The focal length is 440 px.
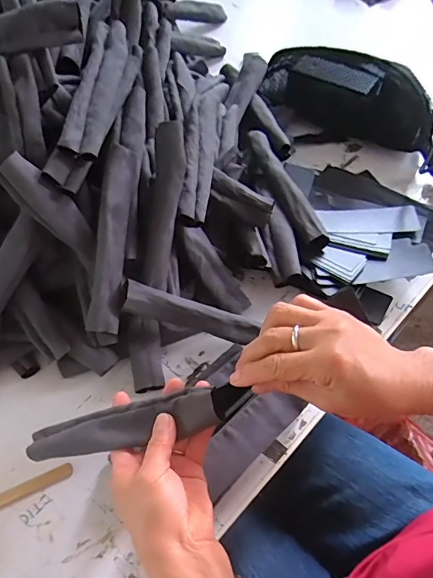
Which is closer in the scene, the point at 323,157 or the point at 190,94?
the point at 190,94

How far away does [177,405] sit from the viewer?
1.211 ft

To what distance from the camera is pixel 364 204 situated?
2.087ft

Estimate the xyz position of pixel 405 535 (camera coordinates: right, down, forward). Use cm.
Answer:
(19.2, 25.2, 41.7)

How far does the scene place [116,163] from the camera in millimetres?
463

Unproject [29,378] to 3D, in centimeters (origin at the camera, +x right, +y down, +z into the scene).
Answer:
(-22.1, 11.0, 50.4)

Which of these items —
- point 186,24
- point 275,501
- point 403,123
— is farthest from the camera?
point 186,24

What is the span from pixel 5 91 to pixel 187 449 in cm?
36.7

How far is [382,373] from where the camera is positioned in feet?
1.07

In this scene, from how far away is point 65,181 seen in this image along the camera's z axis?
45.0 centimetres

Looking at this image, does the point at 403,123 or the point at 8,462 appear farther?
the point at 403,123

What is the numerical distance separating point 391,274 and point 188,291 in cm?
25.0

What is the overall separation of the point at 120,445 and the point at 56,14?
398mm

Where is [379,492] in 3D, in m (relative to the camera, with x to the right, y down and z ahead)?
(0.182, 0.232, 0.468)

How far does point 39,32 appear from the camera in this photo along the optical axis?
0.45 m

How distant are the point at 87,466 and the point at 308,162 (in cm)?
54.3

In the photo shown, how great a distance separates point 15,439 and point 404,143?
0.65 meters

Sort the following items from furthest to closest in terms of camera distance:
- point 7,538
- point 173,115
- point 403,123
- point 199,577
point 403,123
point 173,115
point 7,538
point 199,577

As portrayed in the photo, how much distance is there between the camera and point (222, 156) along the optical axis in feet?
1.91

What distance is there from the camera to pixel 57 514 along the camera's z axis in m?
0.42

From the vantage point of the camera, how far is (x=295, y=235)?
566 millimetres

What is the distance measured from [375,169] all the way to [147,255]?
39.4 cm

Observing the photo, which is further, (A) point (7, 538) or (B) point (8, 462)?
(B) point (8, 462)
